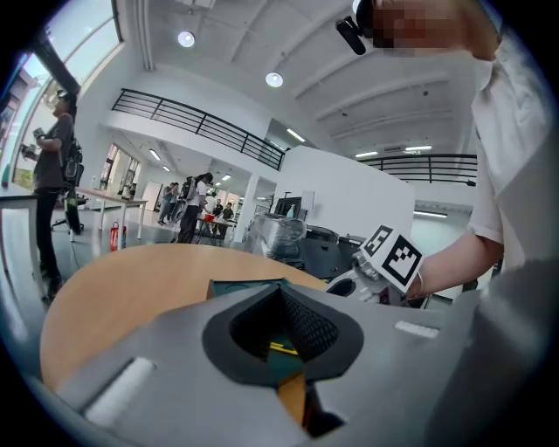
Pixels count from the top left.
The image puts point column 384, row 155 at a depth of 5.17 m.
distance from point column 235, row 205 to point column 182, row 155 is roughly 3.56 m
For point column 182, row 155 versus point column 252, row 246, closer to the camera is point column 252, row 246.
When point column 296, row 253 and point column 248, row 116 are compared by distance to the camera, the closer is point column 296, row 253.
The estimated depth of point column 300, row 119 from the camera is 4.88 m.
In this image, the depth of point column 235, row 205 is roughly 6.86 m.
The Euclidean distance from point column 300, row 119 to point column 248, row 116 measures 2.40 m.
